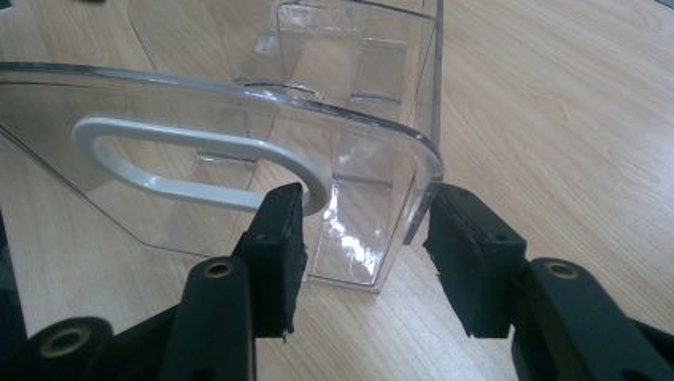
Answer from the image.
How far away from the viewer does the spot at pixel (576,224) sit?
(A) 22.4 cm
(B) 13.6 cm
(A) 22.4 cm
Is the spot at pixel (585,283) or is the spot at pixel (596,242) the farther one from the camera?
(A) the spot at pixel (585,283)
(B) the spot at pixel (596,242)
(B) the spot at pixel (596,242)
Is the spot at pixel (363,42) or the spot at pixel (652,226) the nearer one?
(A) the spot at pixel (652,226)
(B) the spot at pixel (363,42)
(A) the spot at pixel (652,226)
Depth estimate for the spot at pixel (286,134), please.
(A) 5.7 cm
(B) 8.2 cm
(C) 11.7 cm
(B) 8.2 cm
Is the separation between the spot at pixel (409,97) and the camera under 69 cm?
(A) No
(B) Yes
(B) Yes
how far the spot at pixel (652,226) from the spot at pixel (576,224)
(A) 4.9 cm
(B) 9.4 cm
(A) 4.9 cm
